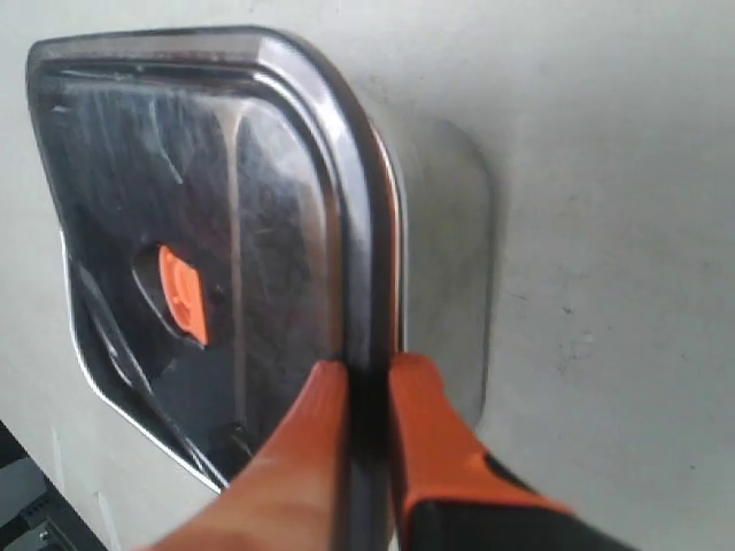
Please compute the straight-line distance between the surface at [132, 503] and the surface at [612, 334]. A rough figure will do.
401 mm

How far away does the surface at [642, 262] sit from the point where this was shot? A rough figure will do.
153 mm

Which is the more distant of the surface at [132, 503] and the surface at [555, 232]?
the surface at [132, 503]

